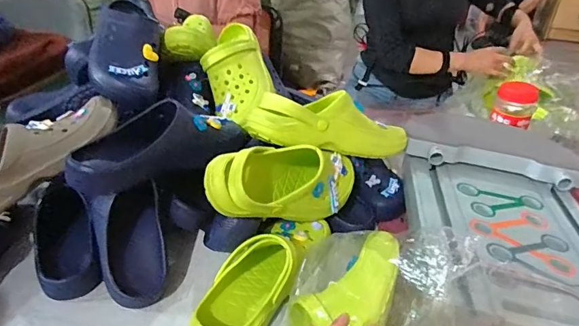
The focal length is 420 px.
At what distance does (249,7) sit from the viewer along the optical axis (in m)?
1.400

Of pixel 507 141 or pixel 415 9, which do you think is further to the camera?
pixel 415 9

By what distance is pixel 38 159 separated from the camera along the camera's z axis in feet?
2.084

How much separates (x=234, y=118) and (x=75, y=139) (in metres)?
0.271

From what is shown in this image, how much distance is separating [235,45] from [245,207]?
41.0 cm

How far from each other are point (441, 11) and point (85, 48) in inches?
42.49

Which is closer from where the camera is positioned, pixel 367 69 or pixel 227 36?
pixel 227 36

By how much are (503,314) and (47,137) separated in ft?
2.253

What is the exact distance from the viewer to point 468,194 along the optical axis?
740 millimetres

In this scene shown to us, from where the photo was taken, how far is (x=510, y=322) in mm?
505

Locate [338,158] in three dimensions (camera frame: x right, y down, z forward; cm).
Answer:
(8.4, -0.6, 73.0)

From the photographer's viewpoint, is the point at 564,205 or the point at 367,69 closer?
the point at 564,205

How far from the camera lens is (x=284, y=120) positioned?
26.19 inches

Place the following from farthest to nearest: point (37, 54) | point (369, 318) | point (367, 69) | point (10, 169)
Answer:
point (367, 69) > point (37, 54) > point (10, 169) > point (369, 318)

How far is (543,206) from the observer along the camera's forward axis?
0.743 m

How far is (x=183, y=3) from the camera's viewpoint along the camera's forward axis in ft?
4.772

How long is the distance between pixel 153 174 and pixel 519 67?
1.285 metres

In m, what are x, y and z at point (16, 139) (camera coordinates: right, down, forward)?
(-0.408, -0.035, 0.622)

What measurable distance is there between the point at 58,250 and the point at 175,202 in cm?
19.7

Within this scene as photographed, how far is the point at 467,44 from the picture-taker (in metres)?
1.532

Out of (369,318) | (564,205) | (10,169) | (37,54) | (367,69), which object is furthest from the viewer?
(367,69)

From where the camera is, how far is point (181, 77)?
866mm

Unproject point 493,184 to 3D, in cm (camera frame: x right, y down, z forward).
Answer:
(37.4, 4.1, 78.5)
